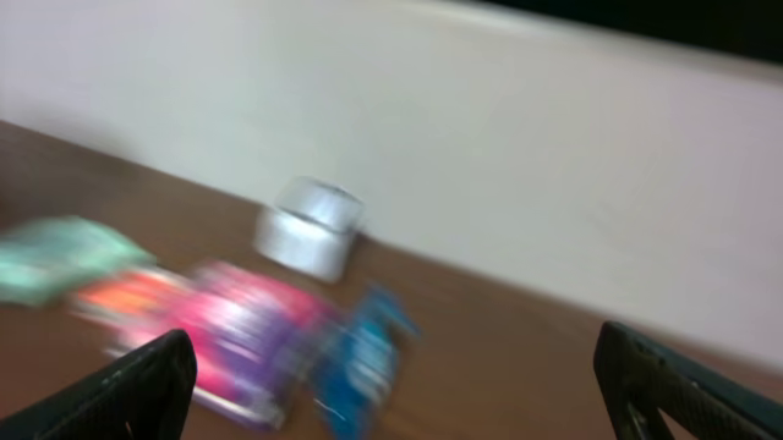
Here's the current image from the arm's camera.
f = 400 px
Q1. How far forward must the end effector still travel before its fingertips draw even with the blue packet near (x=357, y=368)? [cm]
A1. 21.2 cm

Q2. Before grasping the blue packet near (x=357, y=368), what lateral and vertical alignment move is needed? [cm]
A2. 3.0 cm to the left, 21.6 cm down

